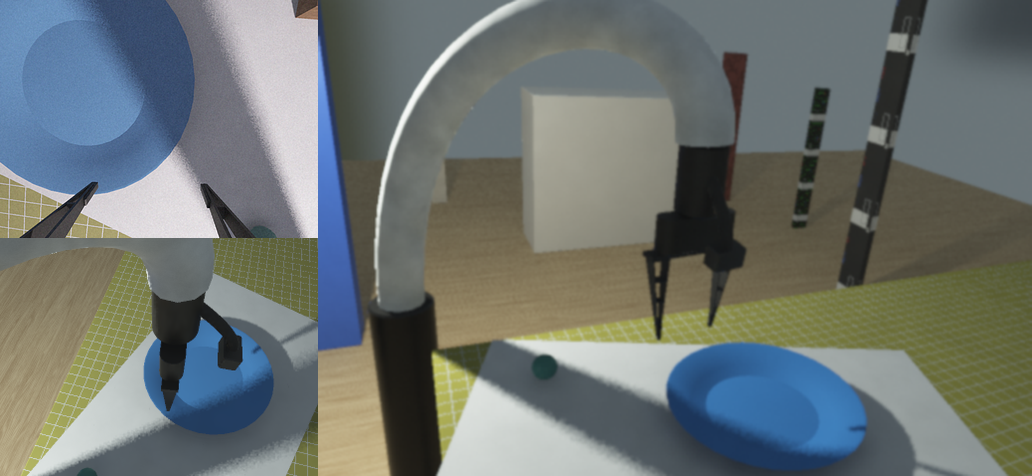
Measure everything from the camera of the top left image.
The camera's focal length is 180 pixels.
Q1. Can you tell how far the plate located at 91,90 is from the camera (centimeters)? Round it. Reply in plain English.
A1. Approximately 20cm.

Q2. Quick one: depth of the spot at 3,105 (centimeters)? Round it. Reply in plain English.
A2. Looks like 20cm.

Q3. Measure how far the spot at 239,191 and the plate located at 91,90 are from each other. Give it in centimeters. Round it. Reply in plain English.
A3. That's roughly 21cm.

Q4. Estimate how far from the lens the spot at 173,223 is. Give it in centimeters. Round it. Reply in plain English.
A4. Approximately 23cm.

